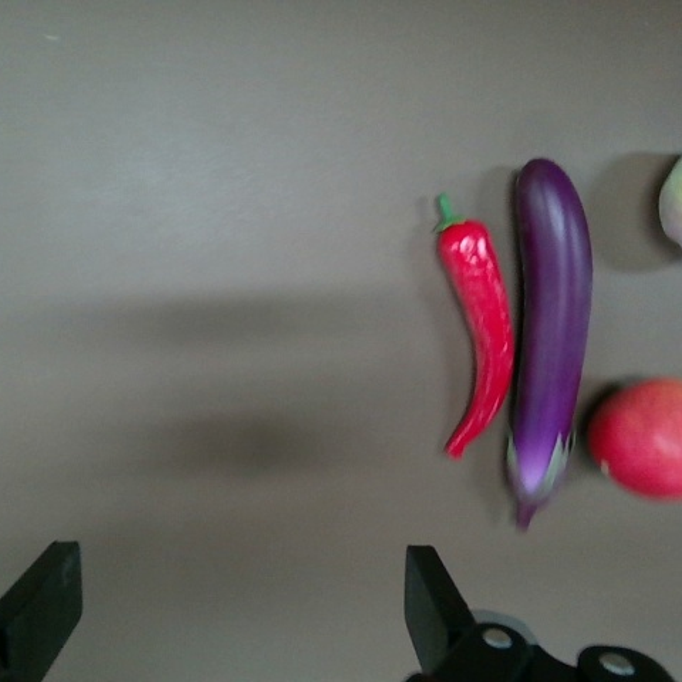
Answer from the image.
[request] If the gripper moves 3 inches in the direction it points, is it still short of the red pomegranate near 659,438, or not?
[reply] Yes.
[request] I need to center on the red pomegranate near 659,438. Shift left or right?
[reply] Right.
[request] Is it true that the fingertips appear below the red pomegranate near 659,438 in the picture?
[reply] Yes.
